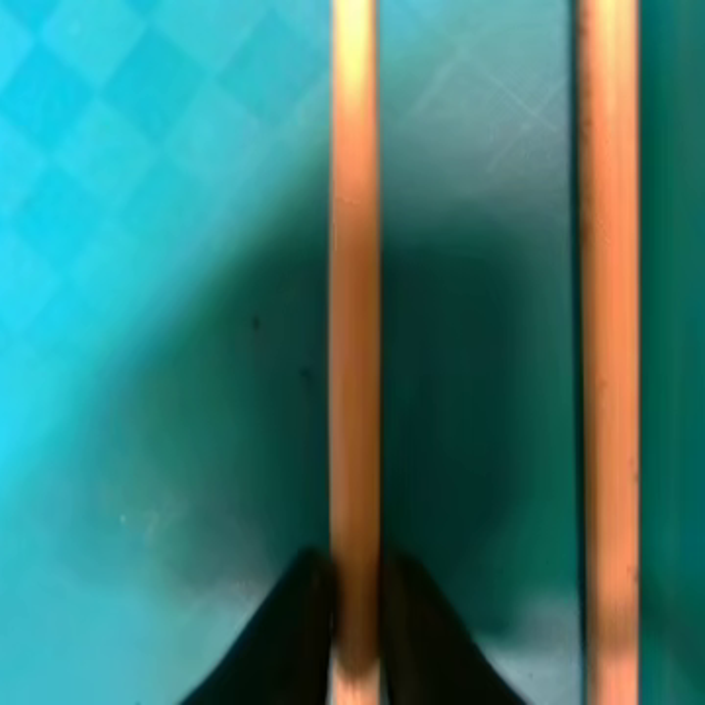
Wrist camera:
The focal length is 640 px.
Is the teal tray located at (32, 216) right of the gripper or left of it?
Options: left | right
left
The teal tray located at (32, 216) - up or down from the gripper's centerline in the wrist image?
Options: down | up
up
How far away along the pointing direction is the teal tray located at (32, 216) from the gripper fingertips?
Options: 7.6 cm | 2.6 cm | 4.4 cm
2.6 cm
